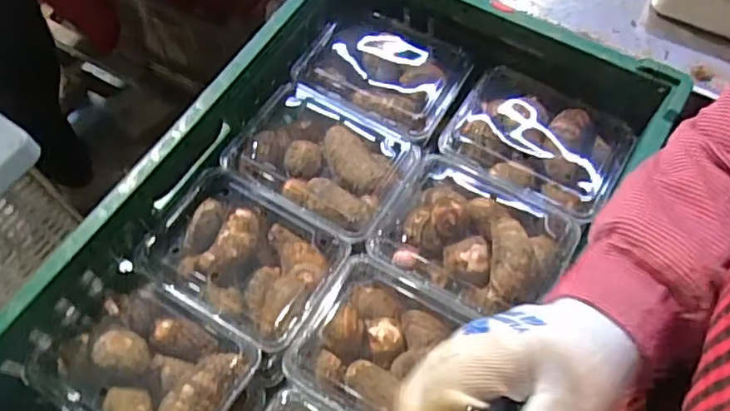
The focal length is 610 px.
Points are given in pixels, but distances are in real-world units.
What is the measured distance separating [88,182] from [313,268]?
1.065 metres

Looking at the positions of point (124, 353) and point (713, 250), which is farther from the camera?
point (124, 353)

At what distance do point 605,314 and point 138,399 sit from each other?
0.409 meters

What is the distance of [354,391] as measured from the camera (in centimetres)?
50.5

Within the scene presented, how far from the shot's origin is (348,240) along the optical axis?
58.5 centimetres

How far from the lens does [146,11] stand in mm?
1414

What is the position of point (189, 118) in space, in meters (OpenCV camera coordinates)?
(-0.162, -0.080, 0.561)

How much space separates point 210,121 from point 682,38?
1.590 feet

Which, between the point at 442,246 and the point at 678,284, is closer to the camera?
the point at 678,284

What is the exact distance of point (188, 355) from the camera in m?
0.561

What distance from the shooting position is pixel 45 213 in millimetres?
975

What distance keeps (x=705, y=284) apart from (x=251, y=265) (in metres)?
0.418

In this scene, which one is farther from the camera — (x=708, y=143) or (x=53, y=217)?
(x=53, y=217)

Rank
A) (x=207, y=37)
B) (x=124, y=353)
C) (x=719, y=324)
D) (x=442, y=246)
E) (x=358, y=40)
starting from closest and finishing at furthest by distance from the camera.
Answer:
(x=719, y=324), (x=124, y=353), (x=442, y=246), (x=358, y=40), (x=207, y=37)

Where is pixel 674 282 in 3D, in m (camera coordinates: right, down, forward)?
(0.152, 0.038, 0.297)

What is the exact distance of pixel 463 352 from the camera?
27.5 centimetres

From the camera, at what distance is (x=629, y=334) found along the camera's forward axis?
0.291 m

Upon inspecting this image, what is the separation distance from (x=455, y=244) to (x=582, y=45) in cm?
23.5

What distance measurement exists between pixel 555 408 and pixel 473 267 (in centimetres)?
31.3

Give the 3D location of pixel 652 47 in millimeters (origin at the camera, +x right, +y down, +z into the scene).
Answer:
(295, -162, 622)

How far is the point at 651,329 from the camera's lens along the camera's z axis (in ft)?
0.974

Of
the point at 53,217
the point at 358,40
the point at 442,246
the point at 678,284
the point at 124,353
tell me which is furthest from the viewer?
the point at 53,217

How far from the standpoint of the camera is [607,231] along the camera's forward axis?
1.090 feet
